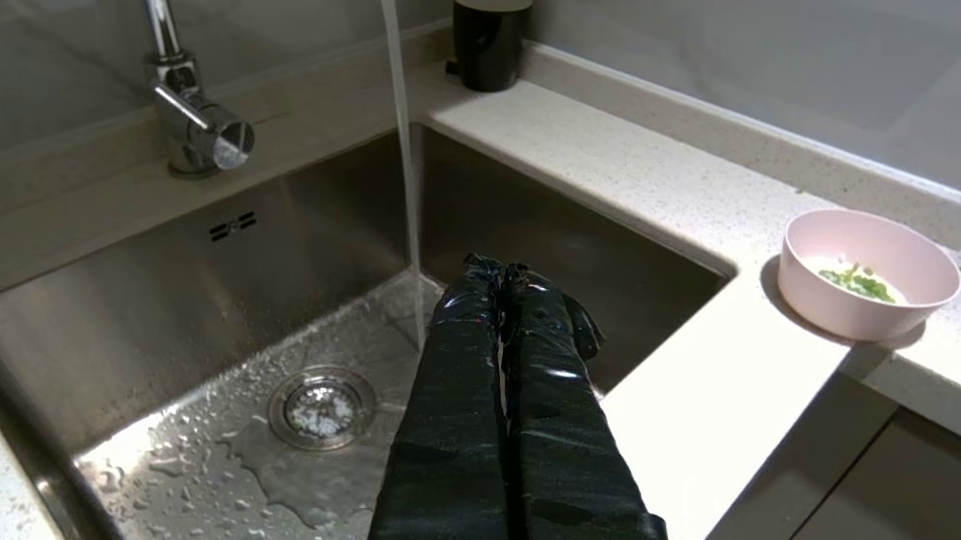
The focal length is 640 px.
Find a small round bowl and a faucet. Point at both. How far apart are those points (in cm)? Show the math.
Small round bowl: pixel (849, 234), depth ≈ 51.5 cm
Faucet: pixel (210, 135), depth ≈ 52.5 cm
Difference in the image plane ≈ 53.4 cm
Depth difference = 52.5 − 51.5 = 1.0 cm
Distance = √(difference in the image plane² + depth difference²) = √(53.4² + 1.0²) = 53.4 cm
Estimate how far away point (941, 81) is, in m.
0.518
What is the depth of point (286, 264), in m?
0.699
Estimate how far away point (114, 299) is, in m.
0.574
